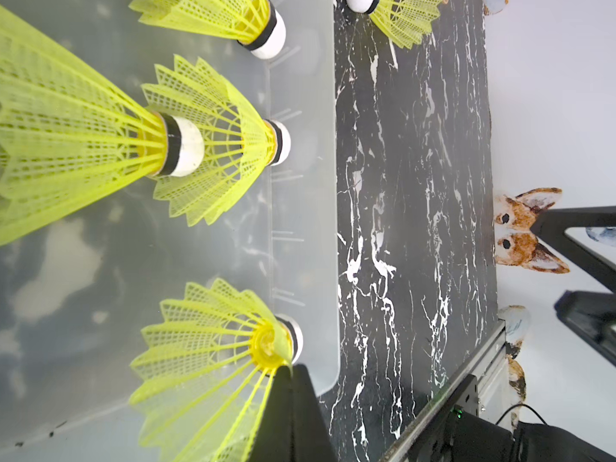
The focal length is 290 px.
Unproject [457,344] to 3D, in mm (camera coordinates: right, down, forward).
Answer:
(215, 153, 436)

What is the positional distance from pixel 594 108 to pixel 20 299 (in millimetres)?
727

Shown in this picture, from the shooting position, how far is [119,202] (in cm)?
12.8

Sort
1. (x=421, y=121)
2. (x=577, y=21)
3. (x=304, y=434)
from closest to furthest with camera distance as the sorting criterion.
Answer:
(x=304, y=434)
(x=421, y=121)
(x=577, y=21)

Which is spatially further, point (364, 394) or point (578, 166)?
point (578, 166)

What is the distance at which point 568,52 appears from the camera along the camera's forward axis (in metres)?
0.500

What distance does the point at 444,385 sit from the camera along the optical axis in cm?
40.1

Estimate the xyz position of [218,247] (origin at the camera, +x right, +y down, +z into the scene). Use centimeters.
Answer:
(-5.2, 0.8, 16.3)

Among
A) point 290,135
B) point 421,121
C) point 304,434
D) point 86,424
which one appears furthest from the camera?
point 421,121

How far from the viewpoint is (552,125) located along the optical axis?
0.524 meters

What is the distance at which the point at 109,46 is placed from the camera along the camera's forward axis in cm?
12.3

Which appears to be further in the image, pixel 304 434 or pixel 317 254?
pixel 317 254

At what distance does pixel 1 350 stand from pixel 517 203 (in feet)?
2.304

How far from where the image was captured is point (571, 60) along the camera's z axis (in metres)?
0.499

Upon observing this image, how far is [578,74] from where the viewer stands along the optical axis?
49.6 centimetres

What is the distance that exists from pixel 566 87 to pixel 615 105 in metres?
0.071

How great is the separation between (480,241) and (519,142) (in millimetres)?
210

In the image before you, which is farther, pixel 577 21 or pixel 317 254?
pixel 577 21

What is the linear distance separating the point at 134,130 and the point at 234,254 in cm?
8.8

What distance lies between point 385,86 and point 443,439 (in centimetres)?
39.3

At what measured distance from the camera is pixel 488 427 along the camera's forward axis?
363 millimetres

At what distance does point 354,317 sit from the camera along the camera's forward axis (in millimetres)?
259

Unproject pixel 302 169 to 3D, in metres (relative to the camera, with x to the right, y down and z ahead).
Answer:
(-0.004, -0.034, 0.168)
